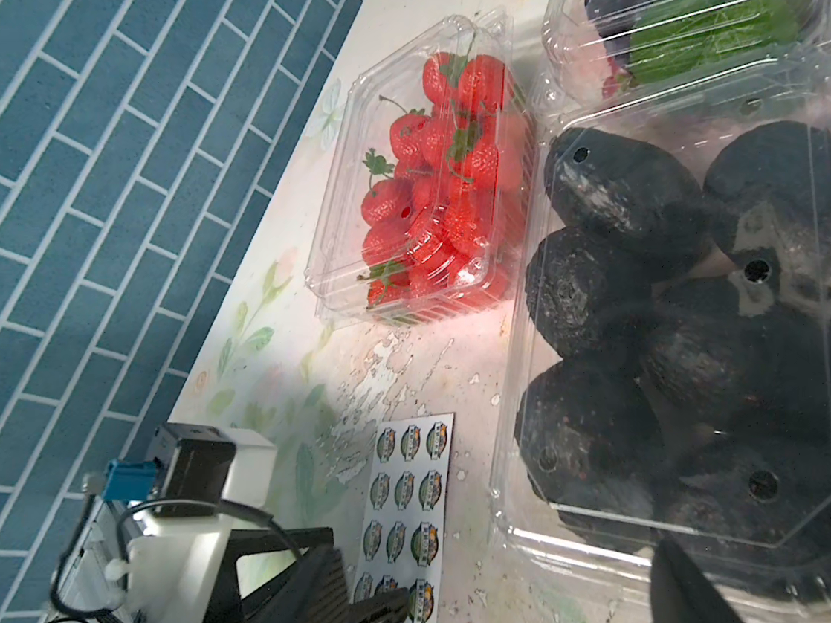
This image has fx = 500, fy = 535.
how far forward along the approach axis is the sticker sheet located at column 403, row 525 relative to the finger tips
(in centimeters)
Looks like 16.3 cm.

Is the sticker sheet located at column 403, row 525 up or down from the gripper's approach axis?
The gripper should go down.

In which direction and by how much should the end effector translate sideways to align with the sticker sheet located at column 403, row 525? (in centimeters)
5.3 cm left, approximately.

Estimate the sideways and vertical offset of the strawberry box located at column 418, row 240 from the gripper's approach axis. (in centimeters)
Move 4.3 cm left and 3.6 cm down.

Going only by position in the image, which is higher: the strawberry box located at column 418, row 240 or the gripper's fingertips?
The strawberry box located at column 418, row 240 is higher in the image.

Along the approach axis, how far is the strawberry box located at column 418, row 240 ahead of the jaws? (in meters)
Approx. 0.232 m.

